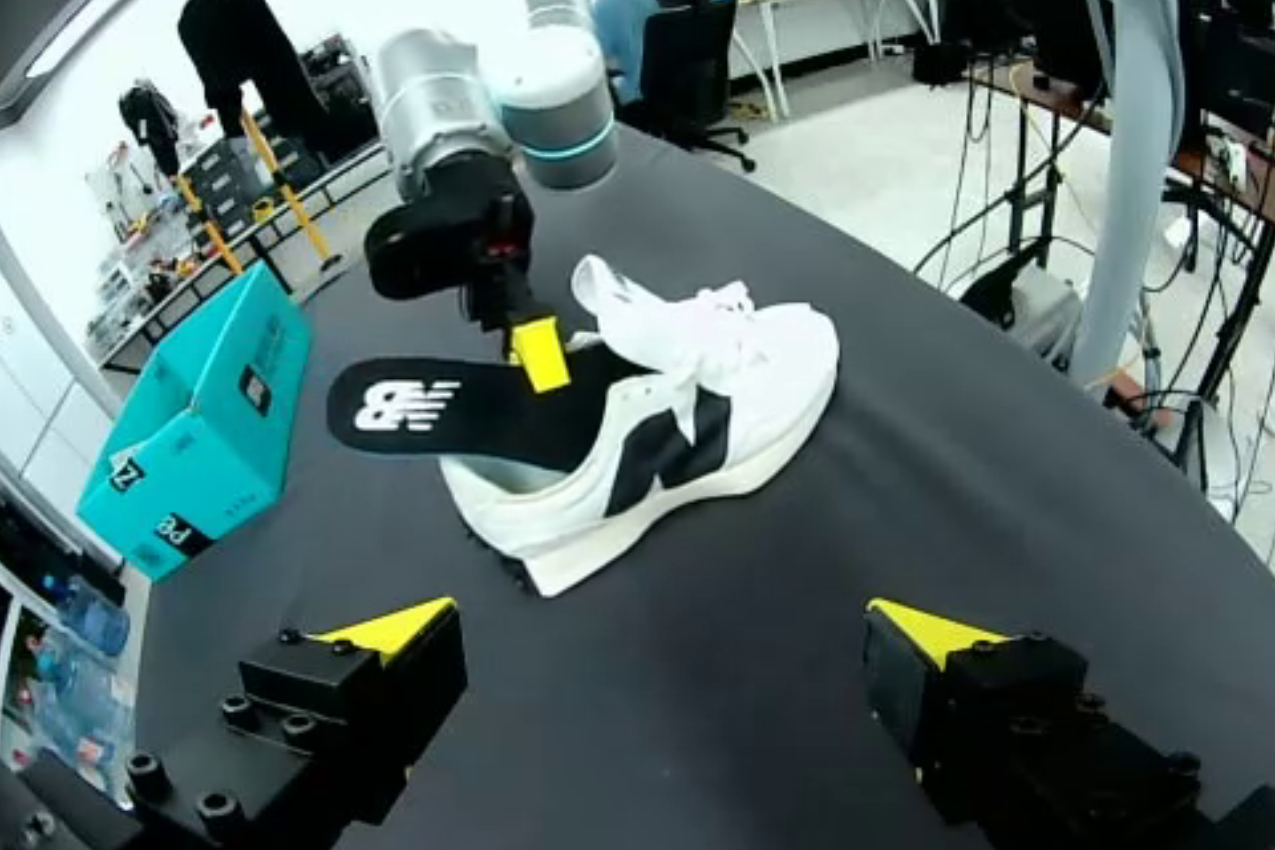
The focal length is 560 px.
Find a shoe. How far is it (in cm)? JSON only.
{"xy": [731, 391], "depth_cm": 36.1}
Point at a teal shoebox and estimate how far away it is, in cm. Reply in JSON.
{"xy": [200, 444], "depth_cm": 43.8}
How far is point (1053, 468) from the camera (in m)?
0.313
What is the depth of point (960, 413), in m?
0.369
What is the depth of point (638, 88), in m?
2.168
